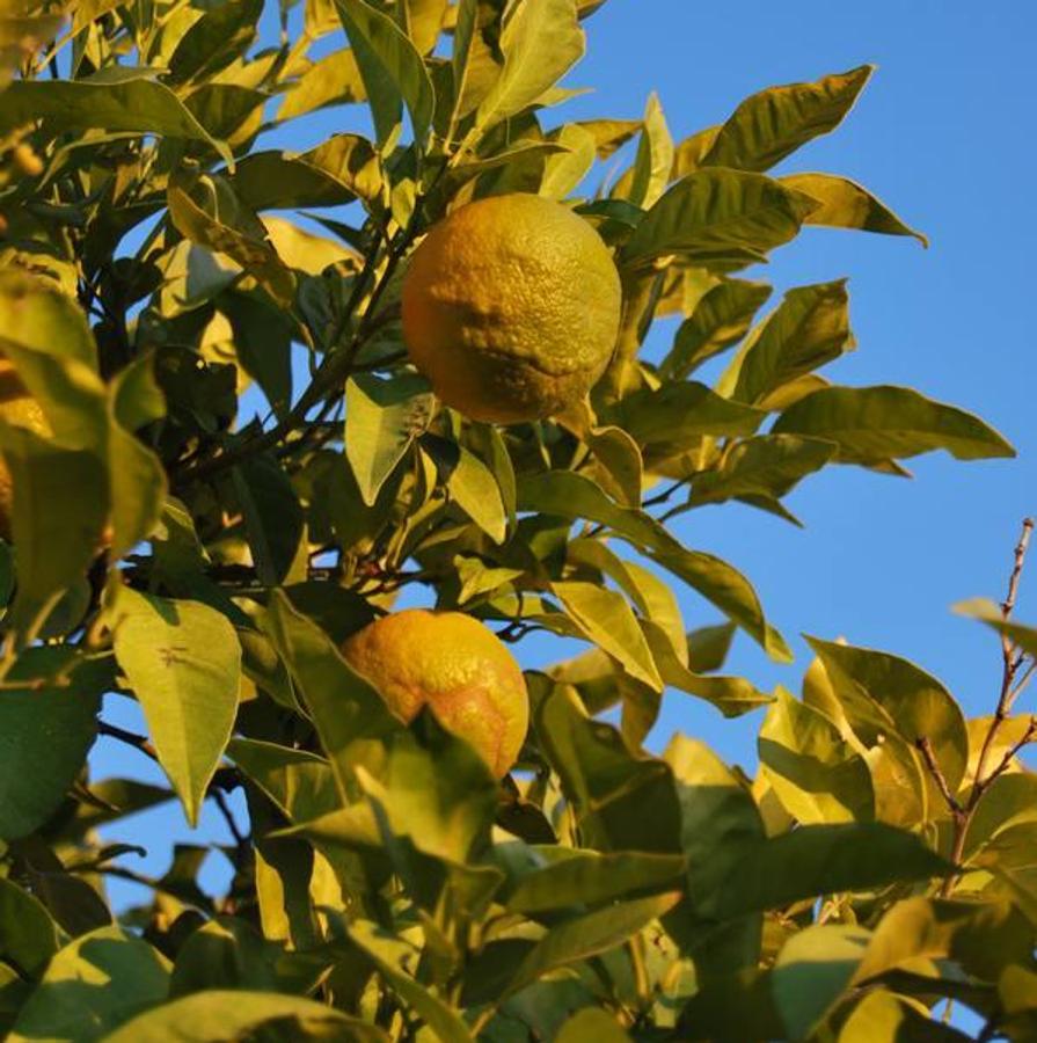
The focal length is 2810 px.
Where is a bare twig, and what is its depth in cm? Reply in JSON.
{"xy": [939, 775], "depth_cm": 82.6}
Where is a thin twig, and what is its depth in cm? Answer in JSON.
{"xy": [228, 817], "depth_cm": 108.0}
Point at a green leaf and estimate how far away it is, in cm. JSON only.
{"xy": [655, 545], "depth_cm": 91.0}
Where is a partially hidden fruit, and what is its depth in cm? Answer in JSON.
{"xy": [512, 308], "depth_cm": 83.6}
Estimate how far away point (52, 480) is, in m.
0.67
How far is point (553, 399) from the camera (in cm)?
86.3
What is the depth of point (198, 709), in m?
0.77
